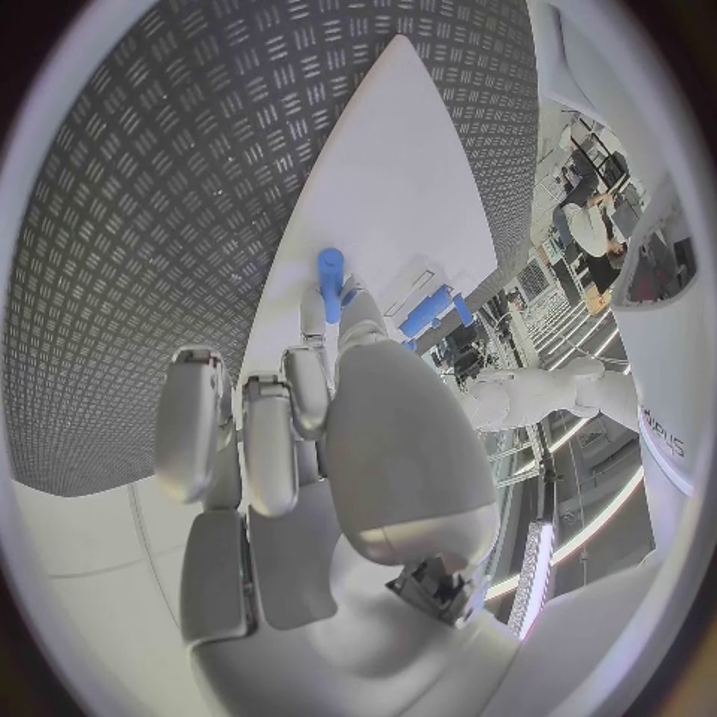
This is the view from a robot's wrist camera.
### does the camera sit more than 200 millimetres from the surface at (309, 295)
(A) Yes
(B) No
(B)

### does the camera sit more than 50 millimetres from the surface at (502, 178)
(A) No
(B) Yes
(B)

### does the camera sit more than 54 millimetres from the surface at (359, 257)
(A) No
(B) Yes
(B)

### does the camera sit more than 68 millimetres from the surface at (407, 254)
(A) Yes
(B) No
(A)

### does the camera sit more than 60 millimetres from the surface at (320, 179)
(A) No
(B) Yes
(B)

### does the camera sit more than 200 millimetres from the surface at (444, 196)
(A) Yes
(B) No
(B)

